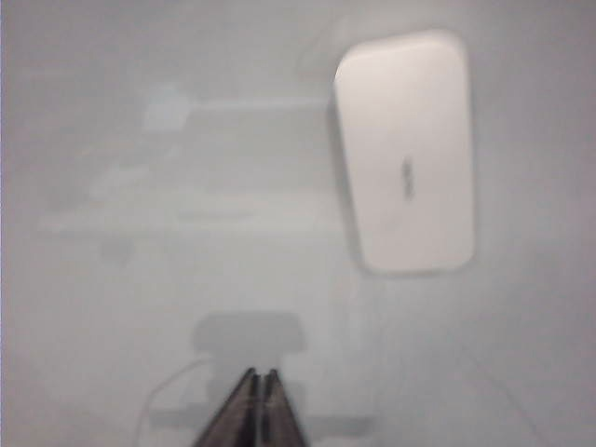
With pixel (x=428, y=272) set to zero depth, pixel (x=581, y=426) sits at 5 centimeters.
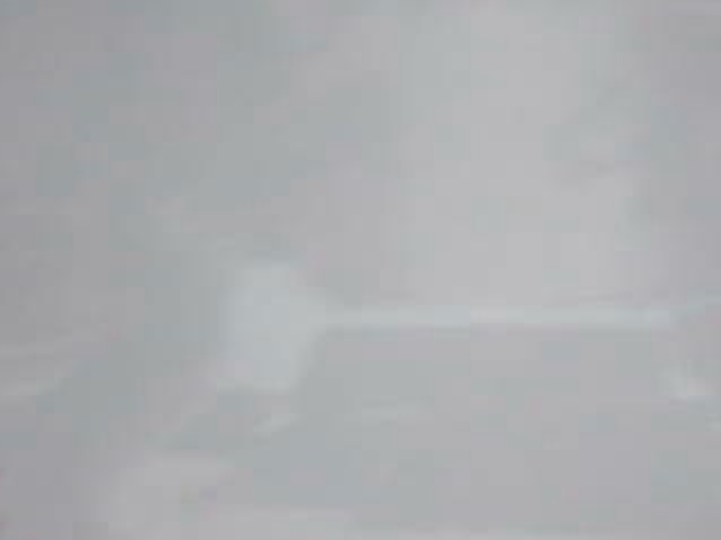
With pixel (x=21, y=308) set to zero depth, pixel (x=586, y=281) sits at -6 centimeters.
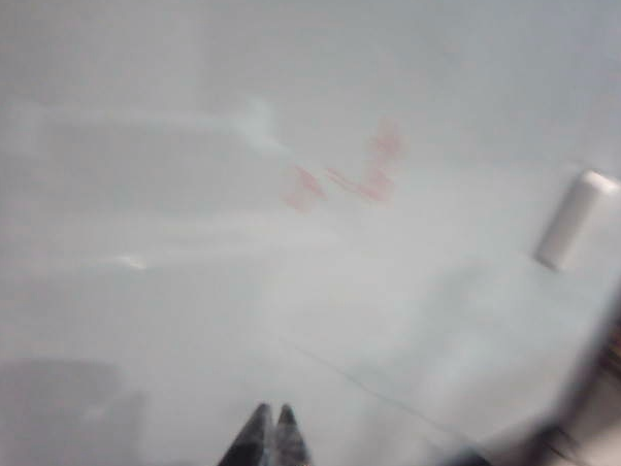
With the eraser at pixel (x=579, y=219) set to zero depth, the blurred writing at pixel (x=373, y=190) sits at -21 centimeters.
